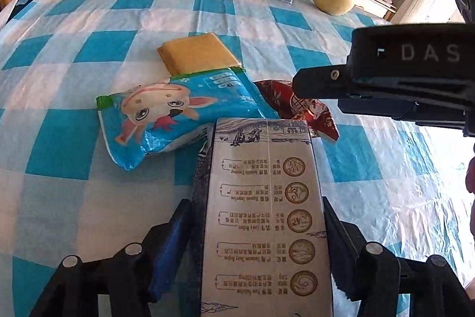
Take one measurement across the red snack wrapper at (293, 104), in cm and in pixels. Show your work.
True size ≈ 7.6 cm
Edges: (257, 81), (338, 133)
Apparent size = sqrt((338 - 257)^2 + (133 - 81)^2) = 96 px
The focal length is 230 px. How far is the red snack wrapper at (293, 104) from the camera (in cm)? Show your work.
Depth = focal length * true size / apparent size = 230 * 7.6 / 96 = 18.2 cm
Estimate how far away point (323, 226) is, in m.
0.094
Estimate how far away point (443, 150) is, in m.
0.242
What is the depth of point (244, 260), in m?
0.082
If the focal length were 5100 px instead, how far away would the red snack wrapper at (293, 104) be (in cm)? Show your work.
Depth = focal length * true size / apparent size = 5100 * 7.6 / 96 = 403.8 cm
